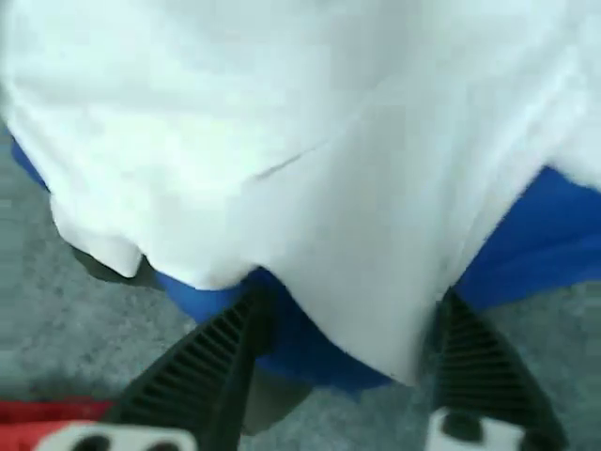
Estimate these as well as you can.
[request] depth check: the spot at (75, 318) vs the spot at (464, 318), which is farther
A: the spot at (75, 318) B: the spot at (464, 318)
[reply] A
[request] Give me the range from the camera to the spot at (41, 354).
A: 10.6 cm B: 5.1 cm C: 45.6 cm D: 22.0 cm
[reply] D
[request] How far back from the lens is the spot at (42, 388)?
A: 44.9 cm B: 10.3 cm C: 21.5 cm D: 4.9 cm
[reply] C
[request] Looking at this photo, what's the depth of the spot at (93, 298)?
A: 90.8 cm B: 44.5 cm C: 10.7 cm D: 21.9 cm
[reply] D
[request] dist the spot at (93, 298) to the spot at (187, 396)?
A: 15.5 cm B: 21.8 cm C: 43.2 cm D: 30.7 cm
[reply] A
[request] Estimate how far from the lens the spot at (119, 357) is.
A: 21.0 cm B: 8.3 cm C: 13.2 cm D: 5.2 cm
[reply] A
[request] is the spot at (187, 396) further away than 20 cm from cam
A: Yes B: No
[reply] B
